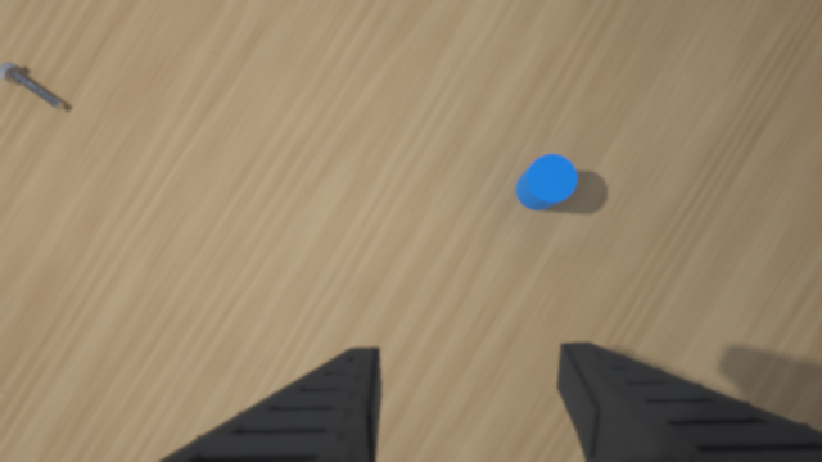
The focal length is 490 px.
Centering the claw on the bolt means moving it 203mm to the left and 50mm up.
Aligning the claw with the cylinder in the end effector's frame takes 41mm to the right and 12mm up.
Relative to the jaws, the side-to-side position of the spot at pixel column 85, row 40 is 174mm to the left.
